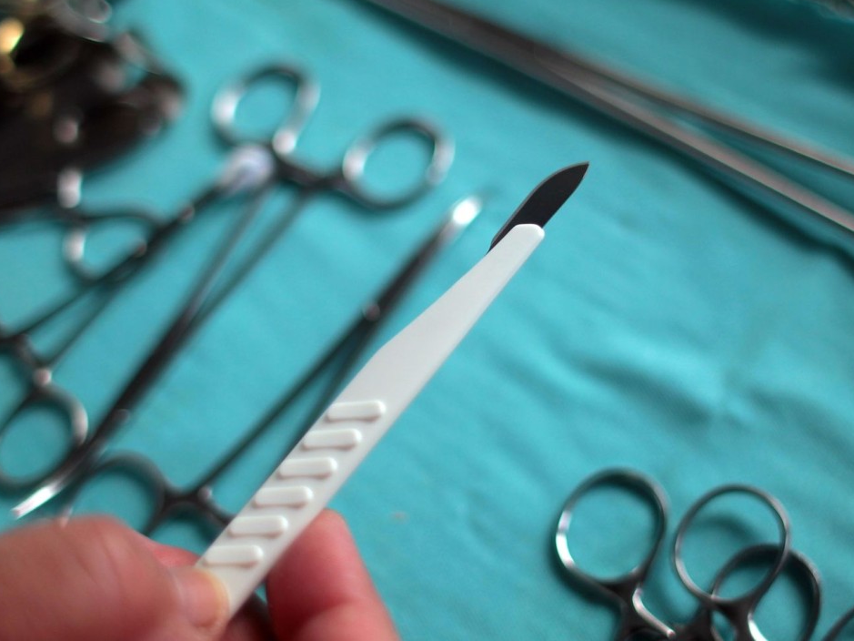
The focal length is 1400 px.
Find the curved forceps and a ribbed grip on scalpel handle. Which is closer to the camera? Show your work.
Curved forceps: pixel (223, 271), depth ≈ 36.8 cm
Ribbed grip on scalpel handle: pixel (334, 452), depth ≈ 25.0 cm
Compare the depths: 25.0 < 36.8
Answer: ribbed grip on scalpel handle
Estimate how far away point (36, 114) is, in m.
0.38
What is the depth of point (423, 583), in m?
0.32
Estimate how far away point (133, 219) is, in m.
0.37
